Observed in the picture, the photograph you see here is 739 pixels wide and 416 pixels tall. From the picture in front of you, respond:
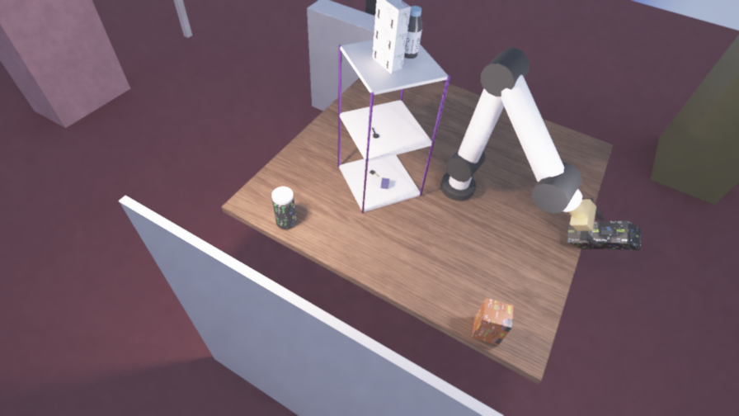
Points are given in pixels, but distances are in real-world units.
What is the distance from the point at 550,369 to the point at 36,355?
2280 millimetres

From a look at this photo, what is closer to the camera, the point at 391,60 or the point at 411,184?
the point at 391,60

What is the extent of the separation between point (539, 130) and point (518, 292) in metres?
0.493

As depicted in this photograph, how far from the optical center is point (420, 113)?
180.7cm

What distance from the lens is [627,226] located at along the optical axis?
3.972 ft

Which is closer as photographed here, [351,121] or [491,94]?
[491,94]

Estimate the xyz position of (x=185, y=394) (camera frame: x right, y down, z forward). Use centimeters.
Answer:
(-77.4, 78.1, 180.3)

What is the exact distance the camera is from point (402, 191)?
1.514 m

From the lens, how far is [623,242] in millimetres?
1208

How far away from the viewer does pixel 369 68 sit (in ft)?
3.746

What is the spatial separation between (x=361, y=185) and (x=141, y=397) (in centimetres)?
129.2

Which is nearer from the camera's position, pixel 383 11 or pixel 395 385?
pixel 395 385

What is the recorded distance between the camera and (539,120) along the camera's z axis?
1.115m

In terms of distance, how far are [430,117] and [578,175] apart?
0.795m

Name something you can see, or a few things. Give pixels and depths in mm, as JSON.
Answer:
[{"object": "jar", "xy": [284, 208], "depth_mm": 1299}, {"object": "box", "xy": [492, 321], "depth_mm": 1103}, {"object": "bottle", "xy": [413, 33], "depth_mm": 1128}]

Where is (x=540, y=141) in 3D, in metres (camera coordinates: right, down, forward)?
(0.441, -0.171, 1.106)

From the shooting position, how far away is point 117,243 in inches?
88.40

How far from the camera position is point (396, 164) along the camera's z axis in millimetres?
1595
